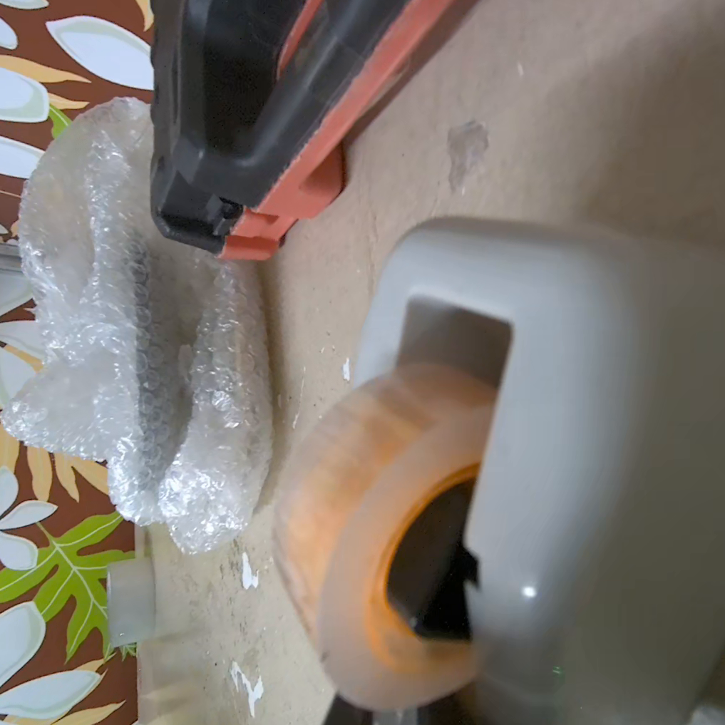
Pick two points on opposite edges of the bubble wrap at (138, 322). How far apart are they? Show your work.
True size: about 12.3 cm
Endpoints: (35, 313), (265, 335)
Apparent size = sqrt((265 - 35)^2 + (335 - 313)^2) = 231 px
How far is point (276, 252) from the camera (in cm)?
24.9
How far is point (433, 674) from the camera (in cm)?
7.0
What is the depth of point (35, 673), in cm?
71.2
